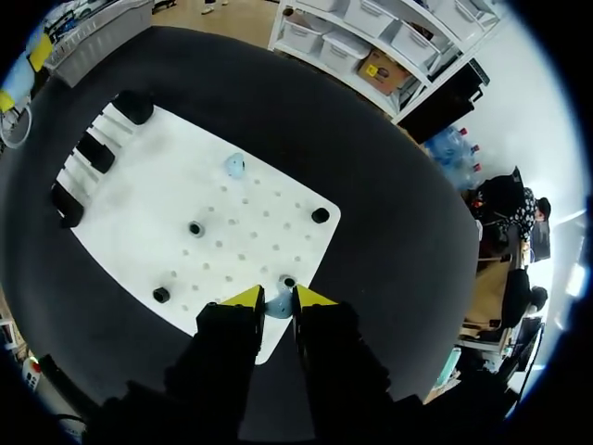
The depth of pixel <326, 141> is 197 mm.
Of pixel <145, 268> and pixel <417, 306>, the one nearer the lens is pixel <145, 268>.
The range from the camera to pixel <193, 62> is 182 mm.
The camera's distance to pixel <176, 199> comes out to 141 mm.
The vector from pixel <326, 141> to pixel <426, 256> has a length of 193 mm.
In camera coordinates, pixel <134, 141> has a depth of 139 mm.
Pixel <426, 256> has a depth from the camera of 204 mm.
